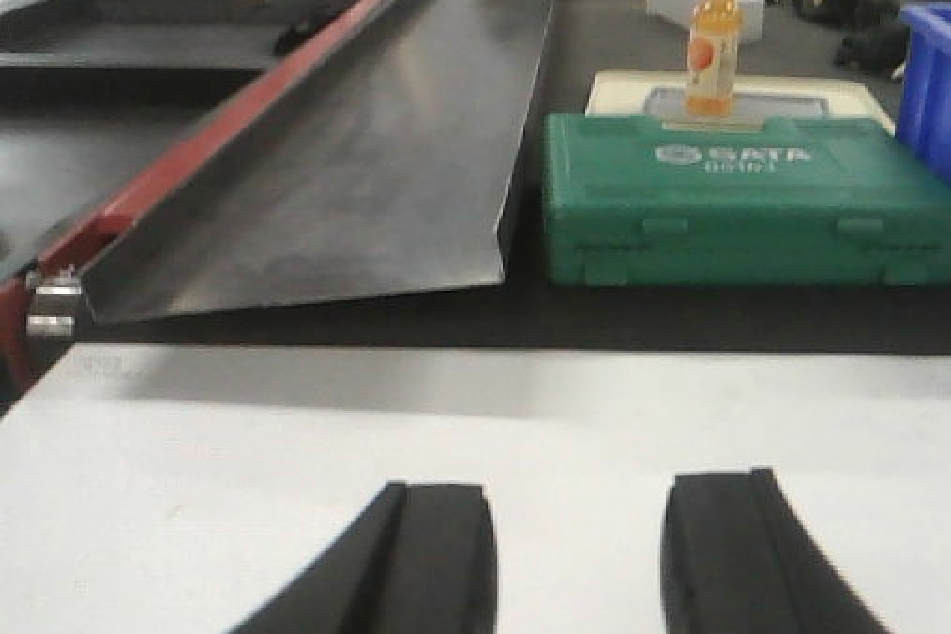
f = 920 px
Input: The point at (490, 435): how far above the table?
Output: 0.0 cm
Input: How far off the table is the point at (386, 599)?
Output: 31.1 cm
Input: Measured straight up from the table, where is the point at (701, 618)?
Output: 31.4 cm
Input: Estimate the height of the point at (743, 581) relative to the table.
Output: 31.3 cm
